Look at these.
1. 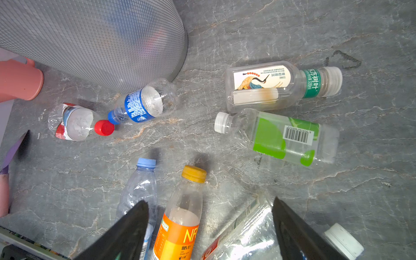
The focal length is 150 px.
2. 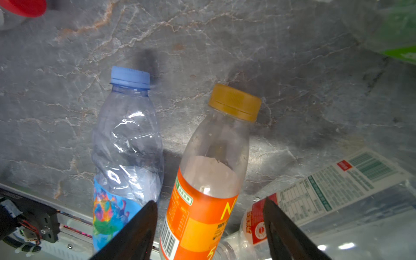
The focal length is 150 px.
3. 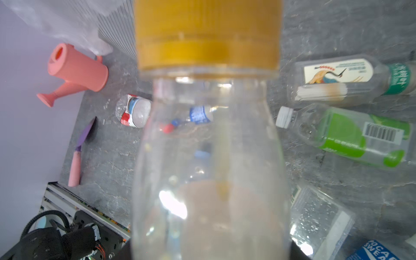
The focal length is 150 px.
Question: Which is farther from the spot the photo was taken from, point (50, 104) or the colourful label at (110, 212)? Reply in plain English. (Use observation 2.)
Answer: My answer is point (50, 104).

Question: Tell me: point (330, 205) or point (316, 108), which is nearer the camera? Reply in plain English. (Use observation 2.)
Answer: Point (330, 205) is the nearer one.

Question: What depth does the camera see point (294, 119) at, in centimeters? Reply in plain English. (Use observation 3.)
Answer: 22.4cm.

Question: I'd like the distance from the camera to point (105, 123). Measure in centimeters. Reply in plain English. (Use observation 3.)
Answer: Depth: 47.0cm.

